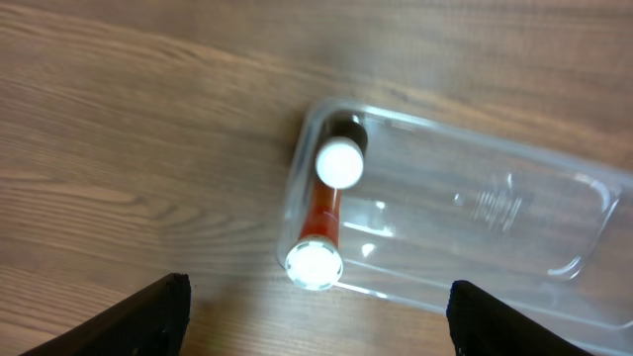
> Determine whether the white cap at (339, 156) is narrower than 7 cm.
Yes.
